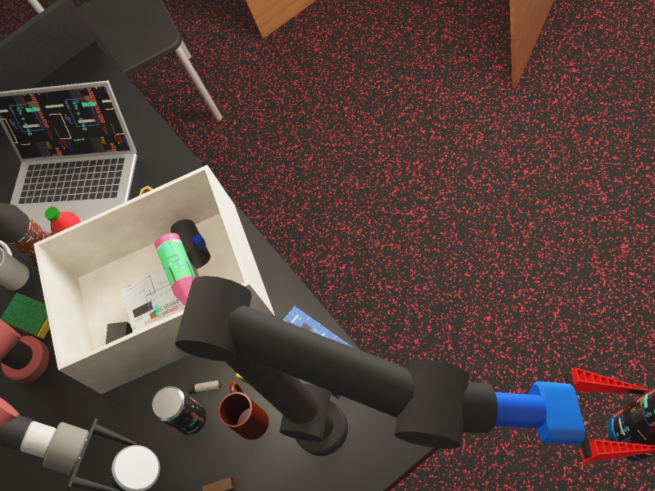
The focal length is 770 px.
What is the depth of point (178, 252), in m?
1.574
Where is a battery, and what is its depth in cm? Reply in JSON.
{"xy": [204, 387], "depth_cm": 154.8}
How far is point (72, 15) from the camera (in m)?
2.001
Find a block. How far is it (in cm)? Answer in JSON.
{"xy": [220, 485], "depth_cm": 145.1}
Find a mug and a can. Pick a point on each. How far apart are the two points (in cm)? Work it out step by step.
Mug: pixel (239, 412), depth ≈ 150.8 cm
Can: pixel (134, 469), depth ≈ 137.7 cm
Difference across the image ≈ 18.7 cm
Depth difference = 150.8 - 137.7 = 13.1 cm
Distance = sqrt(difference across the image^2 + depth difference^2) = sqrt(18.7^2 + 13.1^2) = 22.8 cm
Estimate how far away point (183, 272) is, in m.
1.555
